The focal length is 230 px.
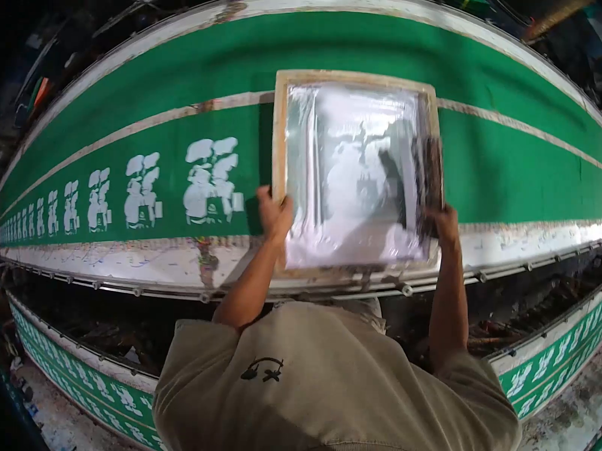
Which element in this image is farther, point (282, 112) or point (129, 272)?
point (129, 272)

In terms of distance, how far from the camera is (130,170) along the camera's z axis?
2.140 ft

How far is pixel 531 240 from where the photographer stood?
1.911 feet

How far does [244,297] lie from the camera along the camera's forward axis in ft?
1.432

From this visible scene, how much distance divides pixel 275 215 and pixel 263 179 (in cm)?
16.8

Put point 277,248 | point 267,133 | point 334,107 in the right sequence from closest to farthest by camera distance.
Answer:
point 277,248 → point 334,107 → point 267,133

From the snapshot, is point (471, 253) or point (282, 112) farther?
point (471, 253)

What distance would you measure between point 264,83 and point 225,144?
0.757ft

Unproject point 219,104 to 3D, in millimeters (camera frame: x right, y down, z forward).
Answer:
(-273, -388, 640)

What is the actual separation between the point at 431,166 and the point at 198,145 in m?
0.651

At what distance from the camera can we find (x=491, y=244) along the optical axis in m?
0.602

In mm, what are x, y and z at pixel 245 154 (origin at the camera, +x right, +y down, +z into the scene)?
(-163, -205, 637)

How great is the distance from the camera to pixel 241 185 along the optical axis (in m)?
0.645

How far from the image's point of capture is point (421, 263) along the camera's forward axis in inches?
23.09

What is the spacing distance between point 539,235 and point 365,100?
3.013ft

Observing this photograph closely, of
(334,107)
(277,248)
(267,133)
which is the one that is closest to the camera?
(277,248)

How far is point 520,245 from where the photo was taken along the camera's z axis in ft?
1.923

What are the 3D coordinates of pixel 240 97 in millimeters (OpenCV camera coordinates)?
(-201, -401, 634)

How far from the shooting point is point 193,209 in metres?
0.648

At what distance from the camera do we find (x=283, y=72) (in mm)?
515

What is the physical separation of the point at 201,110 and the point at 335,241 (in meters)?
0.598

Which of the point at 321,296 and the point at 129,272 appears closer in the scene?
the point at 321,296

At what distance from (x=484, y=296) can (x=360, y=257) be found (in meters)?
1.477
